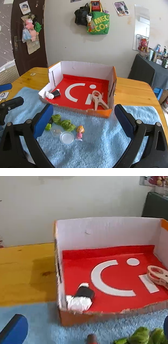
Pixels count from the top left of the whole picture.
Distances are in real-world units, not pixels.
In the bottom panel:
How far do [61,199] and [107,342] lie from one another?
1275 millimetres

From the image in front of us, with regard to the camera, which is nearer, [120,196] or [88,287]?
[88,287]

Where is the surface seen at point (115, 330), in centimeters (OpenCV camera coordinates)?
(4.9, 11.3, 24.5)

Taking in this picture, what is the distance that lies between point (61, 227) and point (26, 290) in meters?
0.16

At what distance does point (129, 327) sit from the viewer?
0.25 meters

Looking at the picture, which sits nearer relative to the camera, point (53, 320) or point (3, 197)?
point (53, 320)

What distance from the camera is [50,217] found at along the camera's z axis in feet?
4.52

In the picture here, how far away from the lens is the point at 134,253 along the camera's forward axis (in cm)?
44.1

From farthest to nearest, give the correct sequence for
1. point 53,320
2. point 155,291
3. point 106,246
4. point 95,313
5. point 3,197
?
point 3,197 → point 106,246 → point 155,291 → point 53,320 → point 95,313

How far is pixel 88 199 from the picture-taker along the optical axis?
1.34 meters

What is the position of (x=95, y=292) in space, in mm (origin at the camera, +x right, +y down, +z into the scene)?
(22, 65, 320)

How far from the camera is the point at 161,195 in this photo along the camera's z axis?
4.040 feet

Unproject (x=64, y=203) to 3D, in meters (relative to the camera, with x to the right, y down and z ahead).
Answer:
(-0.166, -0.477, 1.331)

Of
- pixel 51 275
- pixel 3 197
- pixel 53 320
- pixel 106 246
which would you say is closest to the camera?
pixel 53 320

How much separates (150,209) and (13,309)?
4.475 feet

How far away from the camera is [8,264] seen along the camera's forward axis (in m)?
0.42

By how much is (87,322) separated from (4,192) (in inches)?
53.38

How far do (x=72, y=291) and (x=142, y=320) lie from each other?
14.7 centimetres

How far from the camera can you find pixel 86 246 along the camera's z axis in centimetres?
41.3

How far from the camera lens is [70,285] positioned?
34.0 cm

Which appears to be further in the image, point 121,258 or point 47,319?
point 121,258

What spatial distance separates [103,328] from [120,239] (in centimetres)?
24.3

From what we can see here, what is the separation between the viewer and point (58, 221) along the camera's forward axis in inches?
14.45
